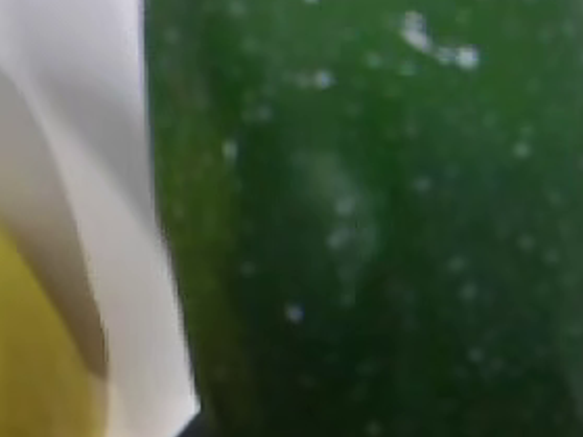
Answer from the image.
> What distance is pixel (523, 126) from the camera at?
3.0 in.
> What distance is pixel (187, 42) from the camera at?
3.2 in.
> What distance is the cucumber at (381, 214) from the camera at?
3.0 in.
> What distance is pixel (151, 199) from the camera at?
5.2 in.
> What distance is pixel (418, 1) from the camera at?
2.9 in.
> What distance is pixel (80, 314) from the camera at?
5.6 in.
